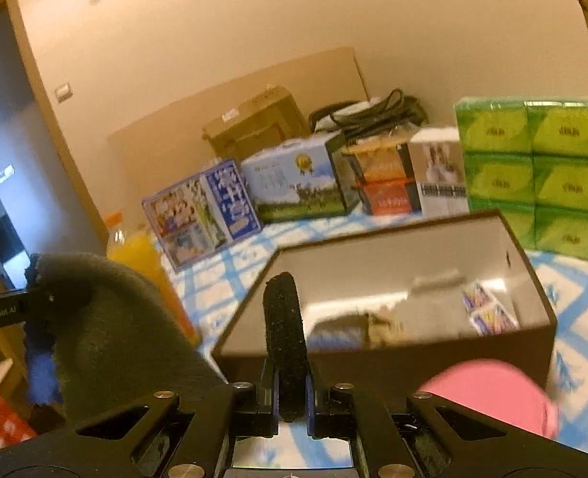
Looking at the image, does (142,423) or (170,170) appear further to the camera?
(170,170)

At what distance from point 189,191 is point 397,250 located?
627mm

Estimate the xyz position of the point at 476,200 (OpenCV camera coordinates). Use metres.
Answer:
(0.322, -0.076, 0.575)

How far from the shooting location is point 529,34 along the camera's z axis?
2.600ft

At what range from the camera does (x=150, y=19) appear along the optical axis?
146.6 cm

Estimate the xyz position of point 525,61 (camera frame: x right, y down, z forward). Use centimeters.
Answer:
(73.3, -59.8, 86.6)

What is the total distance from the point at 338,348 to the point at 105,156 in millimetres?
1695

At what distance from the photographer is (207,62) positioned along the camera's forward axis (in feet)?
5.290

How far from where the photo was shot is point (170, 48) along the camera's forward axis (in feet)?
5.042

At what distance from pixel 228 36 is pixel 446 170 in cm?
146.4

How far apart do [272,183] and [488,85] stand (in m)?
0.871

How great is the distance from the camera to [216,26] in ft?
5.162

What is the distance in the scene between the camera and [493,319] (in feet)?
1.248

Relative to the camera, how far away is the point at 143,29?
147.0 centimetres

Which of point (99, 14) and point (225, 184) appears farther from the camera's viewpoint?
point (99, 14)

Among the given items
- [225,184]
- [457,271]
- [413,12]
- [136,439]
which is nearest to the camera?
[136,439]

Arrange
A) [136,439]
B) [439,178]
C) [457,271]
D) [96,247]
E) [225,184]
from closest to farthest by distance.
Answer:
[136,439] < [457,271] < [439,178] < [225,184] < [96,247]

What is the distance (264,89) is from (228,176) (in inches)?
36.45

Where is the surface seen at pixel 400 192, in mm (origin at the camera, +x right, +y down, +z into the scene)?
(244, -110, 798)

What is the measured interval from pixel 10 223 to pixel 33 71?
5.569ft

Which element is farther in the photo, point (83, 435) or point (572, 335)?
point (572, 335)

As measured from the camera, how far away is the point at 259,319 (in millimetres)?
462

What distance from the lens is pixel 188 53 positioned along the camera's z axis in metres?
1.572
